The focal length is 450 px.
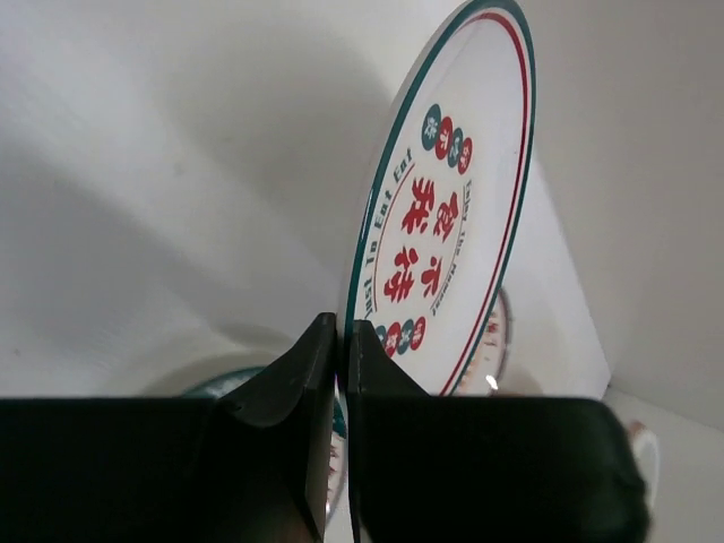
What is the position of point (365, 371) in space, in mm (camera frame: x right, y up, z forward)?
(1, -20, 94)

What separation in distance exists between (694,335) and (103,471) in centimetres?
77.8

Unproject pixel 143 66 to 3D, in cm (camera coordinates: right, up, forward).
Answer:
(-10.5, 10.0, 21.0)

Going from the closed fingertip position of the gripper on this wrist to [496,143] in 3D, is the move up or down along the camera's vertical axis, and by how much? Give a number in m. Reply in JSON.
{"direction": "up", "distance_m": 0.083}

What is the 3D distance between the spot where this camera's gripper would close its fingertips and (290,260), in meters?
0.154

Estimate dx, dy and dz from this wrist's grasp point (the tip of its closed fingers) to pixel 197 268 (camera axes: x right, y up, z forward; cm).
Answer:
(-8.7, 2.1, 10.3)

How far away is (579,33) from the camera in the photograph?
351mm

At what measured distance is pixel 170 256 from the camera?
0.788ft

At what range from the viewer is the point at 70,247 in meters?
0.207

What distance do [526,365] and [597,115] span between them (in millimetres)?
340

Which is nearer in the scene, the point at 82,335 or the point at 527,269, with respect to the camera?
the point at 82,335

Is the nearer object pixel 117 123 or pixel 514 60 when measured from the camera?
pixel 514 60

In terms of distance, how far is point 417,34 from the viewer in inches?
13.02

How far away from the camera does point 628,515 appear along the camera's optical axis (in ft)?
0.095

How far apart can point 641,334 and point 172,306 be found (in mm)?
727

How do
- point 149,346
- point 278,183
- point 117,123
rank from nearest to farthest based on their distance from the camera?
1. point 117,123
2. point 149,346
3. point 278,183

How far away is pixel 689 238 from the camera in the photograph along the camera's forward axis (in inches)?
18.62

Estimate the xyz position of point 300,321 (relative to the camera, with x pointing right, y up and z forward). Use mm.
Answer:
(-43, -33, 314)

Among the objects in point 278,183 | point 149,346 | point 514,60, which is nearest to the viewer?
point 514,60

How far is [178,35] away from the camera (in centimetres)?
21.8

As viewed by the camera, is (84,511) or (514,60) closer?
(84,511)

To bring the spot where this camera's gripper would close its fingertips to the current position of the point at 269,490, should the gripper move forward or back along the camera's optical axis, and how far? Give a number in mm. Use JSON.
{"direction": "back", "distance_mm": 92}

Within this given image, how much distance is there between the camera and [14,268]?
0.194 m

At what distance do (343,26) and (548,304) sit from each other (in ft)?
1.545

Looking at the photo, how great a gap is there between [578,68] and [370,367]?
389mm

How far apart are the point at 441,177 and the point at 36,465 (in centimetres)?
18.2

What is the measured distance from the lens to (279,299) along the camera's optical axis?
0.297 m
